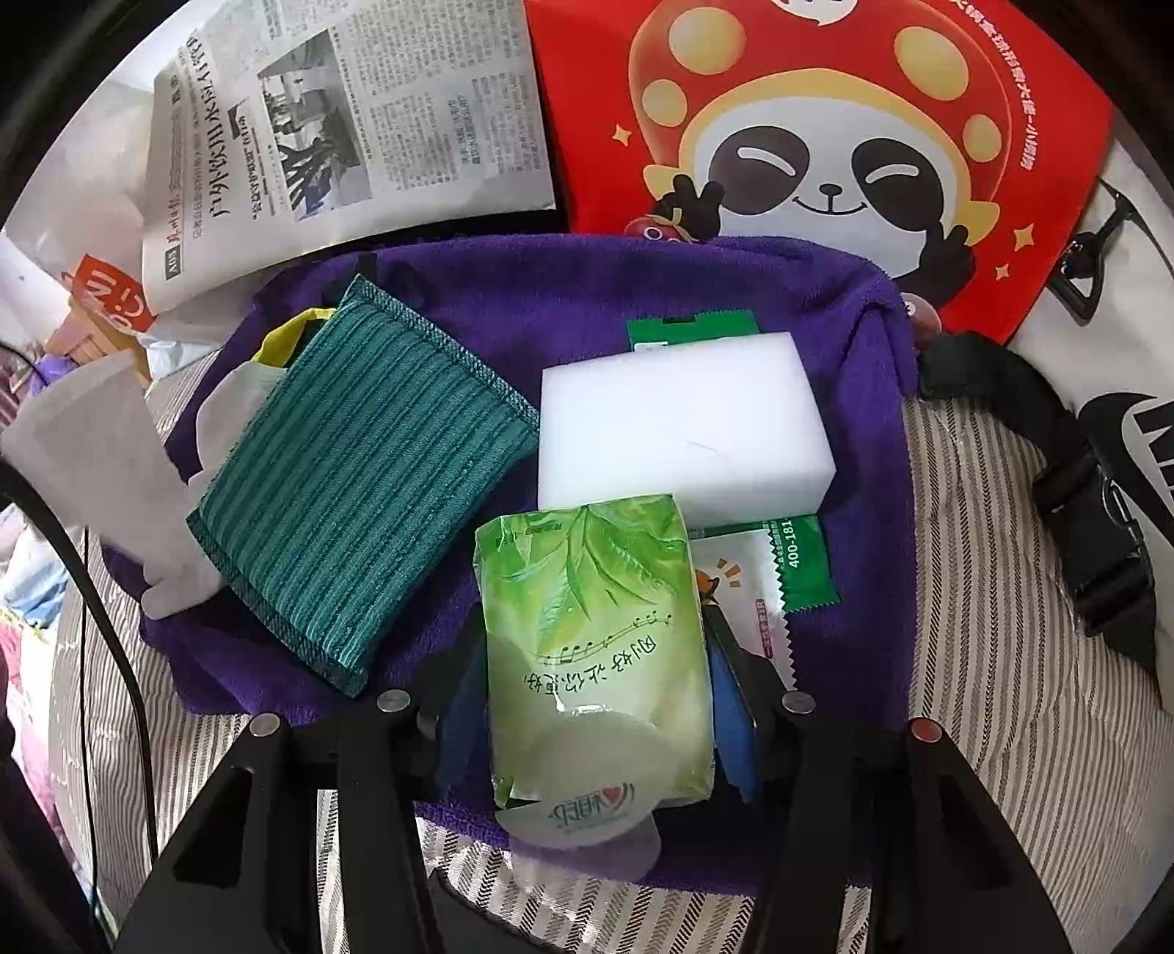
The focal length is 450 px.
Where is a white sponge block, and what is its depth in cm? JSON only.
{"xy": [682, 426], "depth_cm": 11.7}
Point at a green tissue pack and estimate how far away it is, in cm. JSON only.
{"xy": [597, 654], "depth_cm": 9.5}
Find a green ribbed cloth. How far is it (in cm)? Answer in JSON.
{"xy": [366, 500], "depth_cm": 12.9}
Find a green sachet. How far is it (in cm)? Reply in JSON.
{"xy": [800, 565], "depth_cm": 12.7}
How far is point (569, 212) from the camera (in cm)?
17.4
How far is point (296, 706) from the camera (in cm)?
10.0
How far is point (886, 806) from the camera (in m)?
0.056
